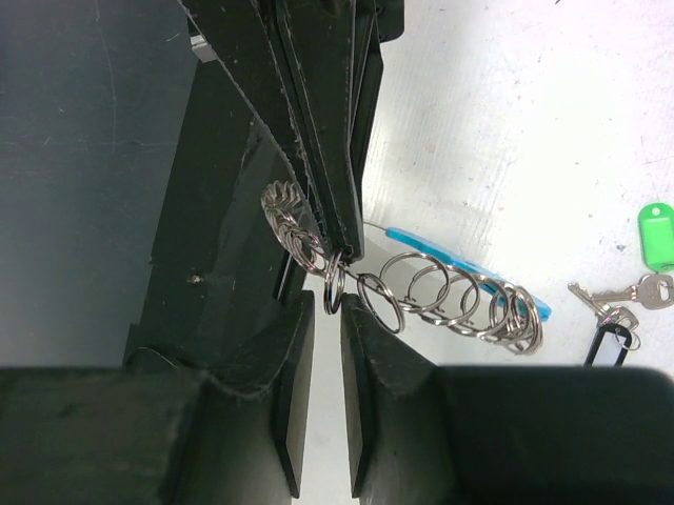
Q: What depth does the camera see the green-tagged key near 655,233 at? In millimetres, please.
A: The depth is 289 millimeters.
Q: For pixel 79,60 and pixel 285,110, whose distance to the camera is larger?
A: I think pixel 79,60.
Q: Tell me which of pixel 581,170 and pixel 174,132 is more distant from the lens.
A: Pixel 174,132, I'd say.
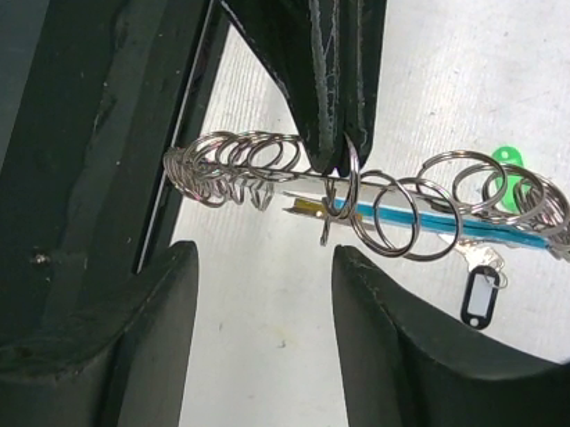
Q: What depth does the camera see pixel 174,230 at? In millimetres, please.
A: The depth is 440 millimeters.
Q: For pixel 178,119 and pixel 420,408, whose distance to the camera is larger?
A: I think pixel 178,119.
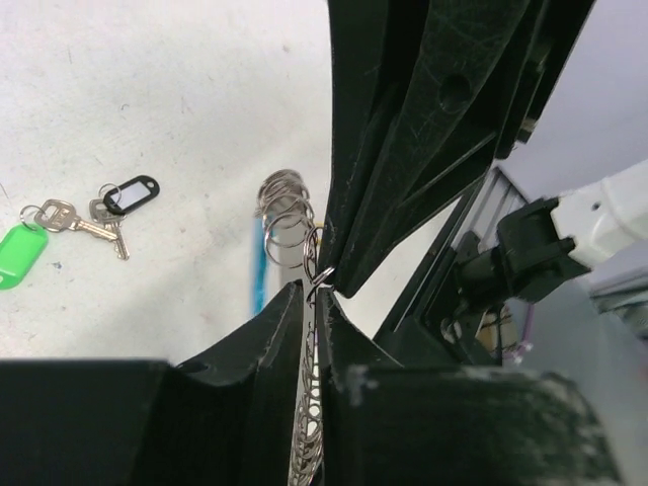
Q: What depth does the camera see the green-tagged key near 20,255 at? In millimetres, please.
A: The depth is 260 millimeters.
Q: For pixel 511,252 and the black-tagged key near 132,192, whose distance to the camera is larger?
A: I think pixel 511,252.
